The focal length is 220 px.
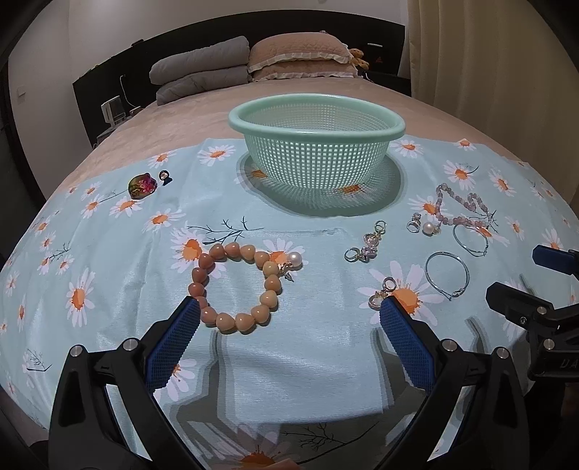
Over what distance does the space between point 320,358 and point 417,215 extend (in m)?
0.17

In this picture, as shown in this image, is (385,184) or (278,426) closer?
(278,426)

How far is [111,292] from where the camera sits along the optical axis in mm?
150

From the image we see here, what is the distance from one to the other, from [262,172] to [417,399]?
0.26m

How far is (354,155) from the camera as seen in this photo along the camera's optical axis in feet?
0.61

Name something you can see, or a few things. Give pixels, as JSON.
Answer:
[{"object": "orange heart-bead bracelet", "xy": [235, 287]}]

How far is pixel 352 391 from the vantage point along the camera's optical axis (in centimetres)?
10.4

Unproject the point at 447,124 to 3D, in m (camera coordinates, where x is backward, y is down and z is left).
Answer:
(-0.443, -0.306, -0.436)

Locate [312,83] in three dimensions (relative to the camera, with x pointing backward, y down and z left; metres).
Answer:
(-0.871, -0.718, -0.108)

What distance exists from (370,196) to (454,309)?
15.2cm

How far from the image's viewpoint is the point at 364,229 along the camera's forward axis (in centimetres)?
19.7

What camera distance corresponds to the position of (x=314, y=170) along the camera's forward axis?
0.661 ft

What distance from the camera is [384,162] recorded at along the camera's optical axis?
0.28 metres

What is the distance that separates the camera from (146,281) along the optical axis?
0.16 m

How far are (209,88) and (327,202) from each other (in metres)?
1.30

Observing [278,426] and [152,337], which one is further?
[278,426]

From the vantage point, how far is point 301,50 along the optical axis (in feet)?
3.33

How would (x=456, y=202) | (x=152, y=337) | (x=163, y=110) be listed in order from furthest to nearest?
(x=163, y=110) → (x=456, y=202) → (x=152, y=337)
